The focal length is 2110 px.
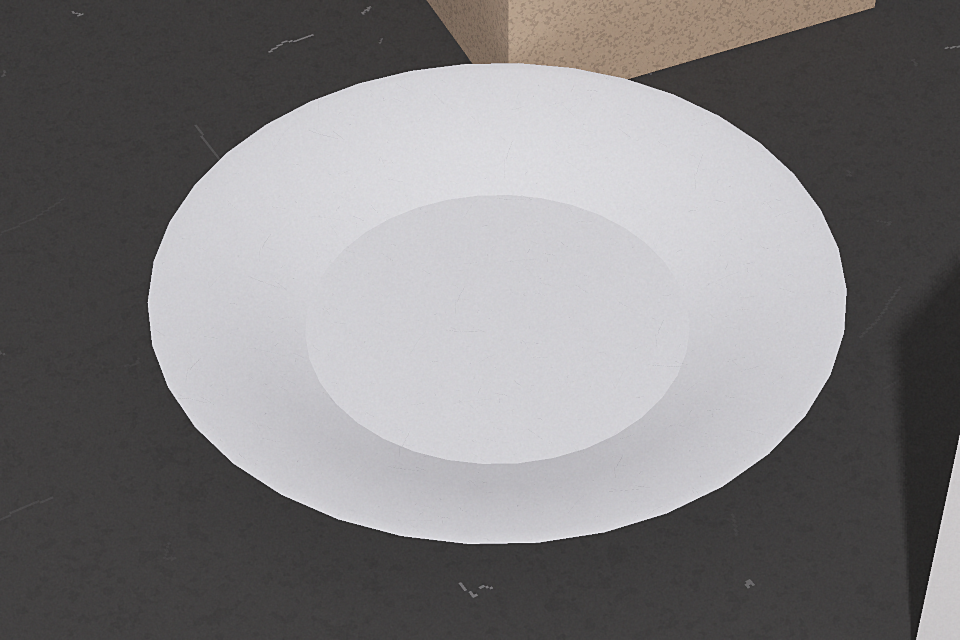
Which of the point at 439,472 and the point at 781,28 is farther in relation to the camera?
the point at 781,28

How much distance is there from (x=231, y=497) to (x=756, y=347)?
0.13 m

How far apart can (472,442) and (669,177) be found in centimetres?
9.9

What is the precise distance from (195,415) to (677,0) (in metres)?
0.19

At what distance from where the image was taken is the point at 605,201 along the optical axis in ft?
1.79

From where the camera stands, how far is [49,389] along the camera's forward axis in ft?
1.67

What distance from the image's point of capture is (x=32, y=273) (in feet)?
1.76

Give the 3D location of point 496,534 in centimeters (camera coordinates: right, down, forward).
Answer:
(0.4, 4.6, 44.8)

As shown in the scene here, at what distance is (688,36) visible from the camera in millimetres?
588

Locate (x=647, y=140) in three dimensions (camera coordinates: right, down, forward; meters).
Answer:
(0.044, -0.047, 0.549)

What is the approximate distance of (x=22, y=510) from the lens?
480 mm

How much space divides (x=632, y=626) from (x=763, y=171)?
0.14 meters

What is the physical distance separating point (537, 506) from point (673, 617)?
1.49 inches

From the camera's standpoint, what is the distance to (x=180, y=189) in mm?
560

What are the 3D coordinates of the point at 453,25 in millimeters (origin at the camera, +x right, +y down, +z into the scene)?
(-8, -84, 601)

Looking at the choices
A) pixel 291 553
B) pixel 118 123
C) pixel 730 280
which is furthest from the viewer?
pixel 118 123

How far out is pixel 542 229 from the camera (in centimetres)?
54.0

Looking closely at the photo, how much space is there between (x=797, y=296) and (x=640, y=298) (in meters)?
0.04

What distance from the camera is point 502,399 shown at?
0.50 metres

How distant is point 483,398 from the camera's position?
0.50 m

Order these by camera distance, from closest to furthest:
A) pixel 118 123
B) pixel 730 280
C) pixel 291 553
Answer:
pixel 291 553 < pixel 730 280 < pixel 118 123

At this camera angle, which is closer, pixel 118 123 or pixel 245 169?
pixel 245 169
